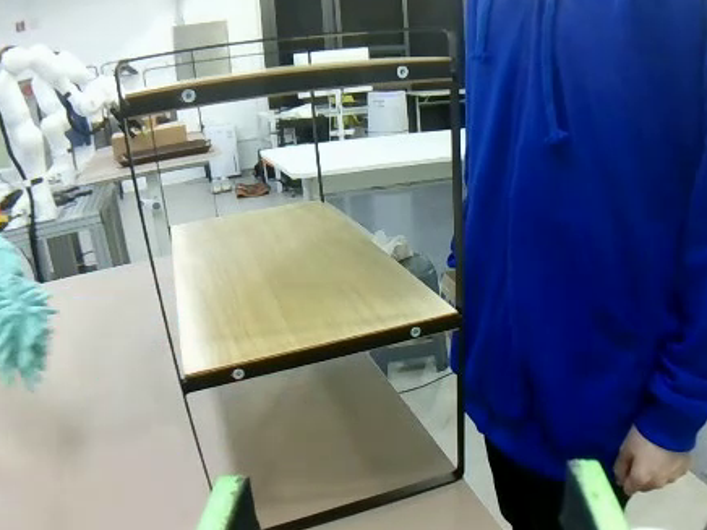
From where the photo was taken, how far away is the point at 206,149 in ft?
7.76

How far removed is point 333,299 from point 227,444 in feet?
0.68

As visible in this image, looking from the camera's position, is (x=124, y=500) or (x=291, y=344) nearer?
(x=291, y=344)

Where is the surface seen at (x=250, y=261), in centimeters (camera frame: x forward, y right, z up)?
(56.7, -10.1, 0.4)

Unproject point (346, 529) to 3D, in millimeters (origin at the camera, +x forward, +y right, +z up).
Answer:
(435, -8, -211)

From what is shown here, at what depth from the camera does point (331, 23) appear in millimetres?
6607

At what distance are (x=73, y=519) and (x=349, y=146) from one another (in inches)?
78.93

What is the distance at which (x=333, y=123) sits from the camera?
594.6 cm

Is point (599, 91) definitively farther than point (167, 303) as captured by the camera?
No

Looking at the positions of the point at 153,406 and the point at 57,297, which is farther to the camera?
the point at 57,297

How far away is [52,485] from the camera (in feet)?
1.64

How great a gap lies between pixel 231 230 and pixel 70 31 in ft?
19.54

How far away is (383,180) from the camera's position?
192.5cm

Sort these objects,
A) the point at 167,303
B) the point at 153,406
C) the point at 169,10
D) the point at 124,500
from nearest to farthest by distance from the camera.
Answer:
the point at 124,500
the point at 153,406
the point at 167,303
the point at 169,10

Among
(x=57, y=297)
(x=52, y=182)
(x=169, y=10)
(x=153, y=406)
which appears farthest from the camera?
(x=169, y=10)

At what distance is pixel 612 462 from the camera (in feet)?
1.72

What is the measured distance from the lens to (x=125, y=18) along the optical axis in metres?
5.51

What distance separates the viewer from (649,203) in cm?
41.9

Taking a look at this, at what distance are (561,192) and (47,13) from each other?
6.33 metres

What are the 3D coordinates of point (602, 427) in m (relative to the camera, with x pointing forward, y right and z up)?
(0.504, 0.237, -0.152)

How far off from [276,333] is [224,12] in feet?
20.97

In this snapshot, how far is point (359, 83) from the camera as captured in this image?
0.34 meters

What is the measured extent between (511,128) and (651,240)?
0.559 ft
